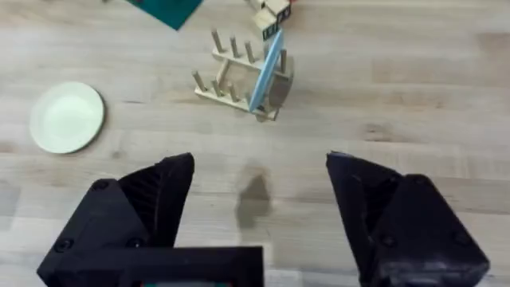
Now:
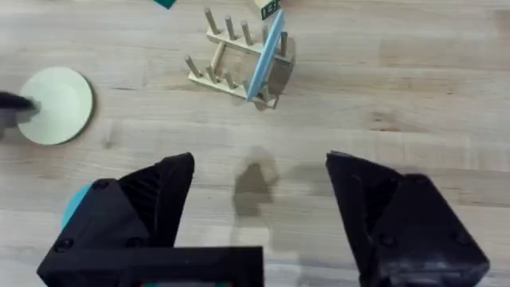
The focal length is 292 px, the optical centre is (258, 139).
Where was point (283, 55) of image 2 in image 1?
[282, 71]
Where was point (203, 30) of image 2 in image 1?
[209, 49]
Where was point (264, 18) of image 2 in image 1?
[265, 39]
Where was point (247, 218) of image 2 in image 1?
[248, 224]
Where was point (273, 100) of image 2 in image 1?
[274, 112]
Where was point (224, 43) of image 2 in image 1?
[228, 61]
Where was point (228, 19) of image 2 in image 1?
[232, 39]
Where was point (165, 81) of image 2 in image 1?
[172, 95]
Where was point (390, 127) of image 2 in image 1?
[384, 138]
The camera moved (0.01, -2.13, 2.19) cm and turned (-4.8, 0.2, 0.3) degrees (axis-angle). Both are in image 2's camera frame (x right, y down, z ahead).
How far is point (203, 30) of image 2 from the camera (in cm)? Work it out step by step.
Match in image 1: (209, 49)
Lens distortion: small
Without the rotation = (209, 49) rotated by (4.8, -0.2, -0.3) degrees = (206, 22)
Parallax in y = 22 - 30 = -8 px, too small to triangulate
Estimated depth ≈ 43.3 cm
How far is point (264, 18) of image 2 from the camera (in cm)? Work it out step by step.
Match in image 1: (265, 39)
Lens distortion: small
Without the rotation = (265, 39) rotated by (4.8, -0.2, -0.3) degrees = (264, 11)
Parallax in y = 11 - 18 = -7 px, too small to triangulate
Estimated depth ≈ 42.7 cm
